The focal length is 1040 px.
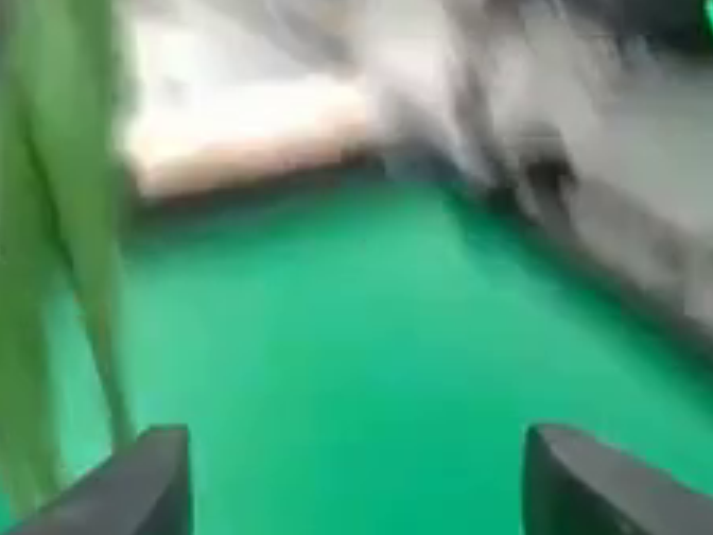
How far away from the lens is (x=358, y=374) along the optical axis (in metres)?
0.543

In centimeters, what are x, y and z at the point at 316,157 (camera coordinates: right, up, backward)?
(-3.0, 7.8, -74.3)

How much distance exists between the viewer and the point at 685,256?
2400 millimetres

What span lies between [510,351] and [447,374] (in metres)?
0.040

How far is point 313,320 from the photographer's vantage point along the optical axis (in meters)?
0.594

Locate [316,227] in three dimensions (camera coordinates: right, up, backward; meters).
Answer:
(-0.028, 0.026, -0.696)

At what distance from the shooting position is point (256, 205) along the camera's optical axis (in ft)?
2.373

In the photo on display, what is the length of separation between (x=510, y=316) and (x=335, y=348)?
0.331ft

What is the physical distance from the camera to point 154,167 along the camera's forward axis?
2.317ft

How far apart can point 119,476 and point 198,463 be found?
15.90 inches

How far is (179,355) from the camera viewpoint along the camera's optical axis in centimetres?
56.2

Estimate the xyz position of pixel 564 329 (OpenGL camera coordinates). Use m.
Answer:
(0.112, -0.034, -0.577)

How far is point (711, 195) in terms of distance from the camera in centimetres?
267.0

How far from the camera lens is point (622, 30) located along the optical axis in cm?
371.9

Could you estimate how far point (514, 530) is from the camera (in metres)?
0.436
